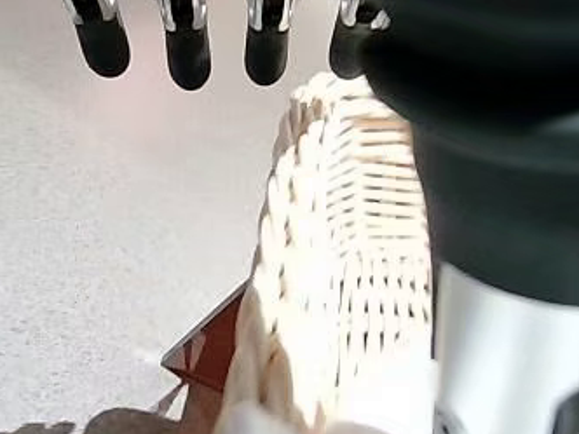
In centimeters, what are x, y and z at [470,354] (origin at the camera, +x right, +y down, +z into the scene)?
(2.7, 2.1, 8.9)

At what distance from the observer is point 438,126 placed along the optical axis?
0.215 feet

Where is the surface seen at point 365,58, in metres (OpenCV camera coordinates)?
(0.009, -0.020, 0.072)

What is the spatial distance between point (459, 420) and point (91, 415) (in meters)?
0.458

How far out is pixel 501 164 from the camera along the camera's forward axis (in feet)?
0.220

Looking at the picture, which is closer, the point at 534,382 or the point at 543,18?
the point at 543,18

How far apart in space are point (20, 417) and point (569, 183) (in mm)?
494

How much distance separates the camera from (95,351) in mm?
511

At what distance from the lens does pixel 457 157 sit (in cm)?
7.0

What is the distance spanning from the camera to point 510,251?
0.076 meters

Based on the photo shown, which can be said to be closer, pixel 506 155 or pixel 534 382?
pixel 506 155

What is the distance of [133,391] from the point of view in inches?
20.14

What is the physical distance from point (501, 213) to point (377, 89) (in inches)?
0.85

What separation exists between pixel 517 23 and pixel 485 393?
59mm

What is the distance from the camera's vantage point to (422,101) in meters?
0.066

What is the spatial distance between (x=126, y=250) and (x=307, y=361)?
470mm

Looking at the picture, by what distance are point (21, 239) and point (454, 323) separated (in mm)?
536

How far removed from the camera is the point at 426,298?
0.292m

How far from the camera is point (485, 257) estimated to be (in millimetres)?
78

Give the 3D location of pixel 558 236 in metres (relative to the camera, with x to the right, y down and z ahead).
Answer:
(0.031, 0.002, 0.072)
